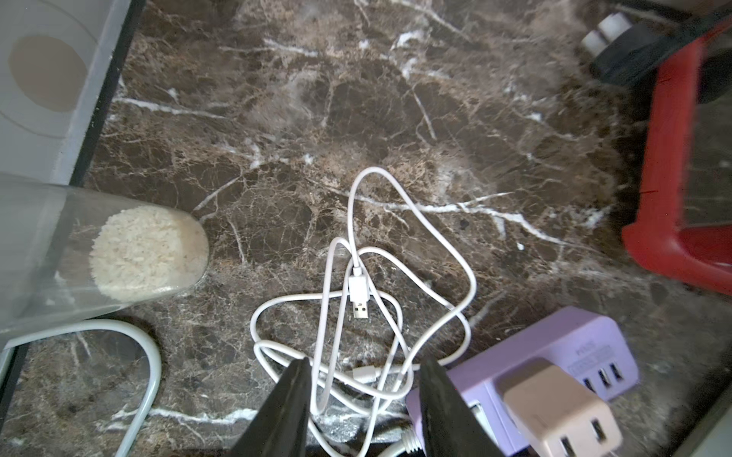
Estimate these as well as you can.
- How far are the tips of the gripper jaws from the charger @ (x=554, y=411) (cm)?
- ~11.9 centimetres
- Is the fingertip distance to the rice jar @ (x=138, y=253) shorter than 9 centimetres?
- no
